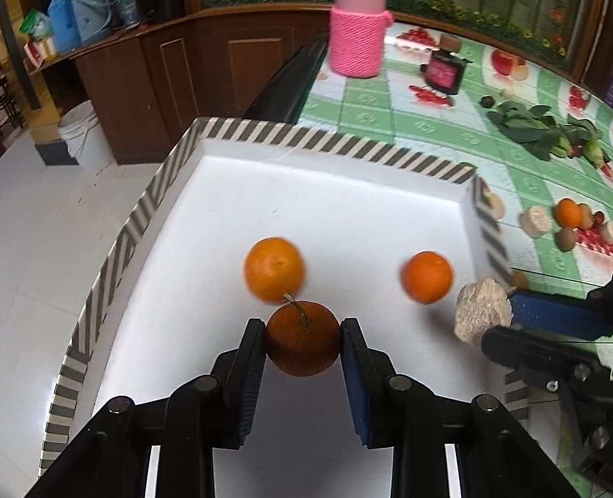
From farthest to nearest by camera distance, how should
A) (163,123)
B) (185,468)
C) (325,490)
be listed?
(163,123) > (325,490) > (185,468)

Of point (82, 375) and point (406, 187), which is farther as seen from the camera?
point (406, 187)

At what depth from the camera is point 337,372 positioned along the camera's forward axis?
143 mm

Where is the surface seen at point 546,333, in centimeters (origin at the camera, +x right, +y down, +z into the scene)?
(9.6, 3.3, 8.6)

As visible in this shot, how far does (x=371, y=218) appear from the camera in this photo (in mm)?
203

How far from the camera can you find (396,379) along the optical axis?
3.10 inches

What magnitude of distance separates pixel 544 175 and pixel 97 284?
1.412 ft

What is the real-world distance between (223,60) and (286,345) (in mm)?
1344

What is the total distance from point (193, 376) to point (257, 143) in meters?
0.166

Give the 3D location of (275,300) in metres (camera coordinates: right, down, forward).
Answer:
(-0.016, 0.027, 0.150)

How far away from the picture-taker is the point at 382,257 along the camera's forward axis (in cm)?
18.5

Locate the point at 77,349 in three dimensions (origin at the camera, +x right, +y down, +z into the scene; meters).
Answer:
(-0.104, 0.046, 0.099)

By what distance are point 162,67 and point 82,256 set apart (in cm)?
89.9

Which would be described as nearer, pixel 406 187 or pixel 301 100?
pixel 406 187

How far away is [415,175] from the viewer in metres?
0.210

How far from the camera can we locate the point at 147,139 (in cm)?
125.8

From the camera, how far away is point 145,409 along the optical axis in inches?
2.68

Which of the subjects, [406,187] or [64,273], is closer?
[406,187]

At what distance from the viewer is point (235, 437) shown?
6.6 cm

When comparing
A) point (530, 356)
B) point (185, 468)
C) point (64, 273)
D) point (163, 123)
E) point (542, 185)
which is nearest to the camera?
point (185, 468)

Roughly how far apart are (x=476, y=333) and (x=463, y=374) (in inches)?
2.00

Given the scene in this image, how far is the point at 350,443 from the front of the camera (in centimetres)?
12.2

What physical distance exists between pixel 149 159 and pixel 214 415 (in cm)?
161.0
